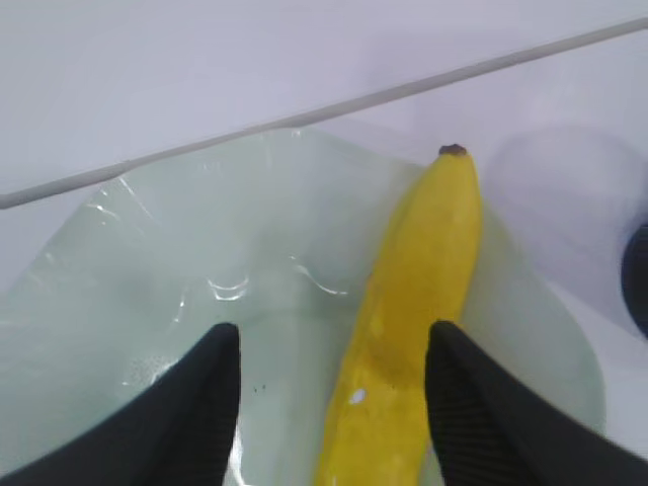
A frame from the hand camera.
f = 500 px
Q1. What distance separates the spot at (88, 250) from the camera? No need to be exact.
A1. approx. 19 cm

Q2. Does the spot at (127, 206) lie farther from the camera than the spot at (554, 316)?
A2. nope

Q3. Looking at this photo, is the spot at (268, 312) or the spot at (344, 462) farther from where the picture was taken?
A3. the spot at (268, 312)

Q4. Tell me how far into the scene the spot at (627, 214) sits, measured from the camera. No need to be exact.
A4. approx. 24 cm

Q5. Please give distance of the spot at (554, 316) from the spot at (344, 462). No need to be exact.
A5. approx. 12 cm

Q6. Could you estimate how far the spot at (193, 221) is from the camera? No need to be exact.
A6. approx. 20 cm

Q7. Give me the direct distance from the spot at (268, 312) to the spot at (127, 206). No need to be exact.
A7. approx. 8 cm

